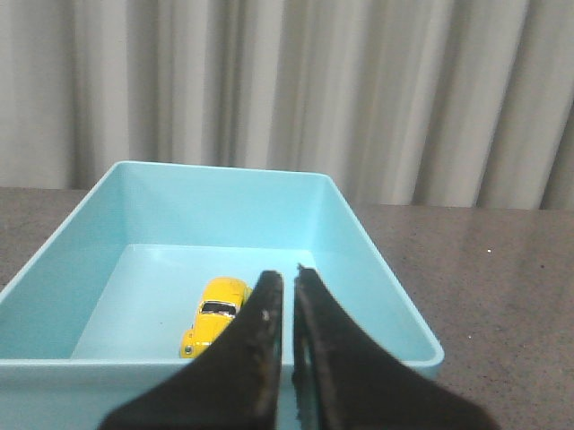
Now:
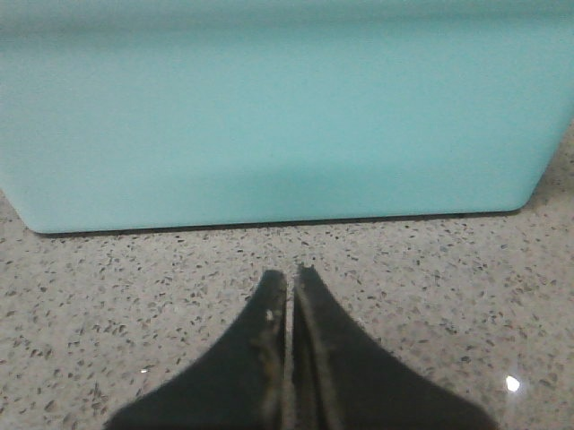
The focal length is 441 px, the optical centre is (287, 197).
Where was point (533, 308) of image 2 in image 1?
out of view
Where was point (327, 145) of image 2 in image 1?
out of view
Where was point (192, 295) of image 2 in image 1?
out of view
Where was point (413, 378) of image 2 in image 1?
on the gripper
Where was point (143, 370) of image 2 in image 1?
out of view
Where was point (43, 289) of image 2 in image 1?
out of view
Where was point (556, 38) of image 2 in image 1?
hidden
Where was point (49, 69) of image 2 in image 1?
[62, 406]
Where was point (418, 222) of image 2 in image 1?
out of view
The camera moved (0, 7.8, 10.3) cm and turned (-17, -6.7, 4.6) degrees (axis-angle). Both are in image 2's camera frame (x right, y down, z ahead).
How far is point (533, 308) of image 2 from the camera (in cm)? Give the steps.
In image 1: out of view, so can't triangulate
Estimated depth ≈ 15.9 cm
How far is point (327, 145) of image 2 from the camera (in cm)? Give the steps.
In image 1: out of view, so can't triangulate
Estimated depth ≈ 16.3 cm
